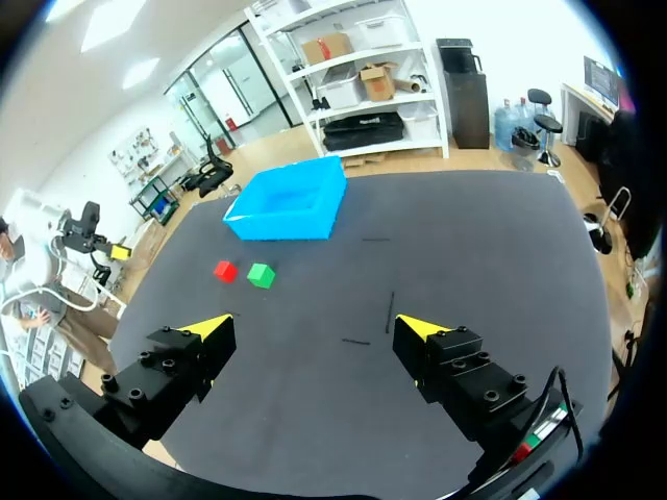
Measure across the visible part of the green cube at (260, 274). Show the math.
Real span ≈ 4.7 cm
Endpoints: (249, 269), (274, 282)
Span in pixels = √((274 − 249)² + (282 − 269)²) = 28 px
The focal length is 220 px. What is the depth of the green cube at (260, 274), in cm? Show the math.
Depth = focal length × real span / span in pixels = 220 × 4.7 / 28 = 36.9 cm
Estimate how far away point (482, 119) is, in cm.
121.1
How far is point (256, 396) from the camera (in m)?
0.240
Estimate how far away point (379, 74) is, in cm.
112.5
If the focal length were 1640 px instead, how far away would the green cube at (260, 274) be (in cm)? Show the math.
Depth = focal length × real span / span in pixels = 1640 × 4.7 / 28 = 275.3 cm
